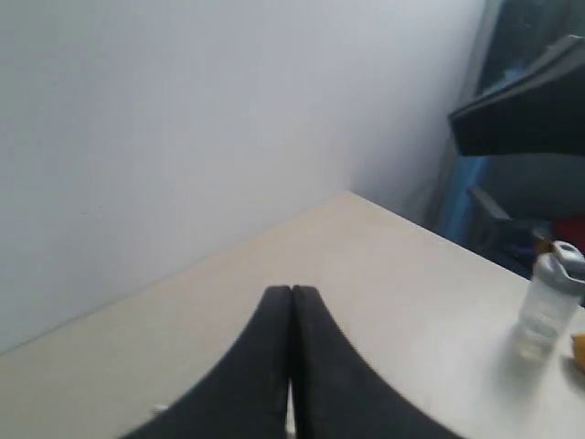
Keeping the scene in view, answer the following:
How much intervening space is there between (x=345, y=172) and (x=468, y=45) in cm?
55.0

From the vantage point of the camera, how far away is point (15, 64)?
461mm

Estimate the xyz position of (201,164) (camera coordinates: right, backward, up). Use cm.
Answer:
(-14.2, -71.4, 5.6)

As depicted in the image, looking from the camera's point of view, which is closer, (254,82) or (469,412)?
(469,412)

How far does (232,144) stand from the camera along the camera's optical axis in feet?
2.444

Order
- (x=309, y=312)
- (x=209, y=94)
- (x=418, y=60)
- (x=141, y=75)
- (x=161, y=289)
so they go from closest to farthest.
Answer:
(x=309, y=312)
(x=141, y=75)
(x=209, y=94)
(x=161, y=289)
(x=418, y=60)

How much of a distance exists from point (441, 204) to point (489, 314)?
2.720ft

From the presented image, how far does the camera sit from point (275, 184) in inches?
34.75

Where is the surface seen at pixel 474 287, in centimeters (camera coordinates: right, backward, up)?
(34.6, -85.0, -16.6)

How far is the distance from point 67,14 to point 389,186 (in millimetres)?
983

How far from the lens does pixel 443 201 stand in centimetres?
156.6

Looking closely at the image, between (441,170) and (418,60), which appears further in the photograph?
(441,170)

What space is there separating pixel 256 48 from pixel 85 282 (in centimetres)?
42.7

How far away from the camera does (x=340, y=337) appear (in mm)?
90

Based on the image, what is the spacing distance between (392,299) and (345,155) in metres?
0.373

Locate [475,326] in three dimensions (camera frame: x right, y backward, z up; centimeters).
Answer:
(30.8, -75.5, -21.2)

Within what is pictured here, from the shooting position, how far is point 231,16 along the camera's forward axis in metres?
0.632

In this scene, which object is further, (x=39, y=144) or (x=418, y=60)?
(x=418, y=60)

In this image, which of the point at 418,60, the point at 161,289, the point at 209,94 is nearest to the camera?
the point at 209,94

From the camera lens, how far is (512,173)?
1330 mm

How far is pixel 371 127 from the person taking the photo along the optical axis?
1.064 metres

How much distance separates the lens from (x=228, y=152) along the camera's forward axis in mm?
745

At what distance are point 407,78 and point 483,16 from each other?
402 mm
